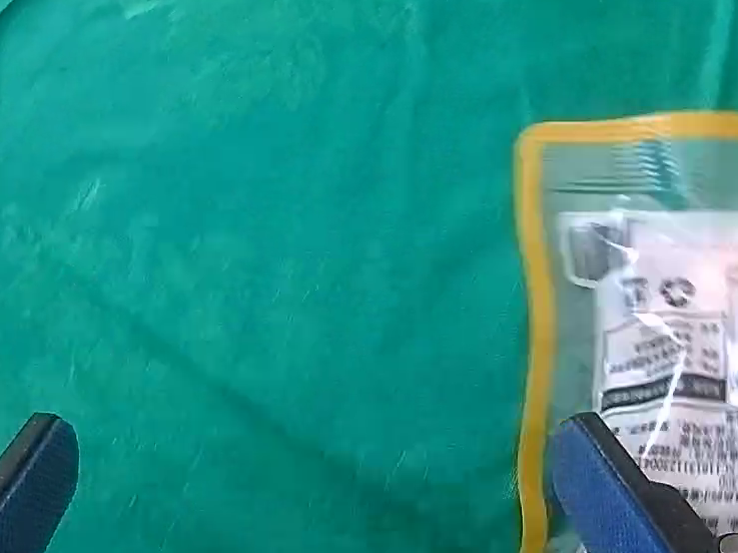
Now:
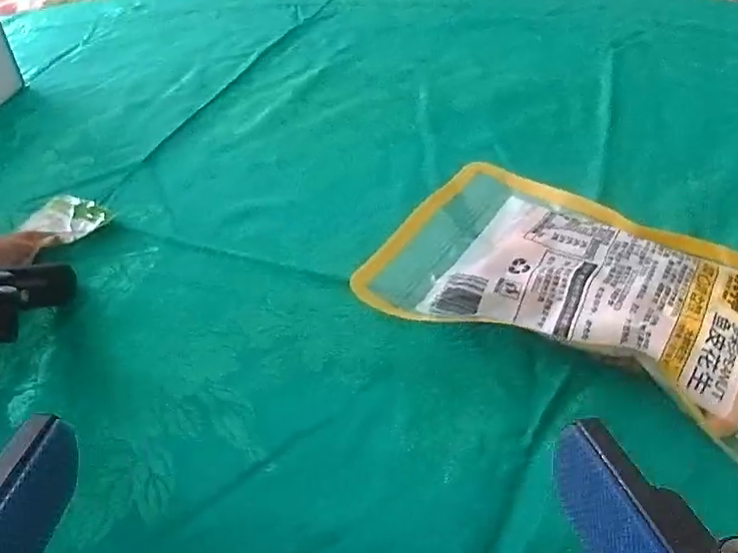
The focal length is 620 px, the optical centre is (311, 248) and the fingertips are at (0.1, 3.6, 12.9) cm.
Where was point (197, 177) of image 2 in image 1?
[47, 67]
